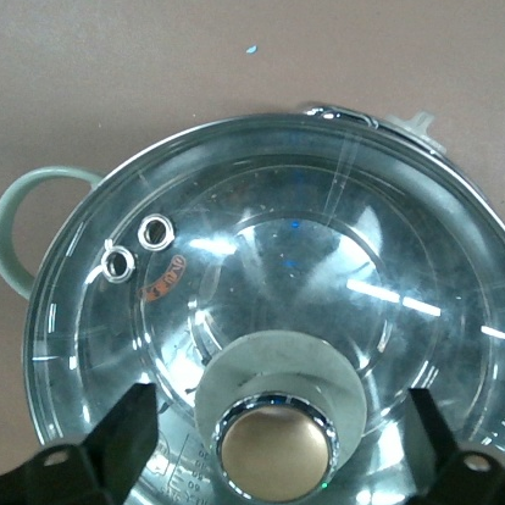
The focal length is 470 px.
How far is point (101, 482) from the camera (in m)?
0.113
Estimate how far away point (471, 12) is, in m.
0.315
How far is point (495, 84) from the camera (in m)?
0.323
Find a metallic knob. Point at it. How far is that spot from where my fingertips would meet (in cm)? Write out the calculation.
Where the fingertips would meet: pixel (281, 417), depth ≈ 16.4 cm
Metallic knob: pixel (278, 450), depth ≈ 15.8 cm
Ahead = object depth − fingertip depth = 15.8 − 16.4 = -0.6 cm
Right of the fingertips ≈ -0.1 cm
Down from the fingertips ≈ 0.9 cm
Straight-line distance = √(ahead² + right² + down²) = √((-0.6)² + (-0.1)² + 0.9²) = 1.1 cm
